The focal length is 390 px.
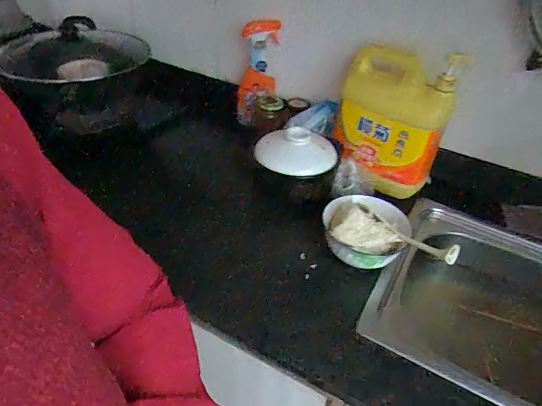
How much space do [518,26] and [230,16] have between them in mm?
622

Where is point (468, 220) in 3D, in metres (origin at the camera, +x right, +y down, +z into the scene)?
(0.395, 0.036, 0.770)

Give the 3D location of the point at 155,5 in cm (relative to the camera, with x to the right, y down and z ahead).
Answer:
(-32.4, -55.5, 108.4)

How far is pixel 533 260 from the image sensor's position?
0.744 metres

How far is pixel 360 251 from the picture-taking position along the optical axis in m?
0.607

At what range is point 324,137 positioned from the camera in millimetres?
816

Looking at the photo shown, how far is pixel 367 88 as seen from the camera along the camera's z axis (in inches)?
31.29

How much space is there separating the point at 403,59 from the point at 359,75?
117 millimetres

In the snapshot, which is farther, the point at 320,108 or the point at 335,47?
the point at 320,108

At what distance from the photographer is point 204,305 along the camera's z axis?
62.1 cm

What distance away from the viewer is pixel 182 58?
1093 millimetres

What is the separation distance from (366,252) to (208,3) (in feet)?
2.396

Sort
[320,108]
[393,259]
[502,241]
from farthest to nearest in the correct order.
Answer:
[320,108] > [502,241] > [393,259]

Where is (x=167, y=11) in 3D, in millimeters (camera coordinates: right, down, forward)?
(-285, -530, 1068)

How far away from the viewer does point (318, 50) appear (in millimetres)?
820

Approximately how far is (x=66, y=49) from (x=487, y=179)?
951mm

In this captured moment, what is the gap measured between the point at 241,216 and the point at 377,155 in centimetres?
30.0

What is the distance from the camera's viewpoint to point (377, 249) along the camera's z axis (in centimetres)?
61.7

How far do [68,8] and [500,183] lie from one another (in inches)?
47.85

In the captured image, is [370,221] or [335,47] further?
[335,47]

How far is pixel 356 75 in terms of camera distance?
31.17 inches

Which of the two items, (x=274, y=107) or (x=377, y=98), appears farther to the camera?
(x=274, y=107)

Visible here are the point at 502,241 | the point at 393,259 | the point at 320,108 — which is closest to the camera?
the point at 393,259
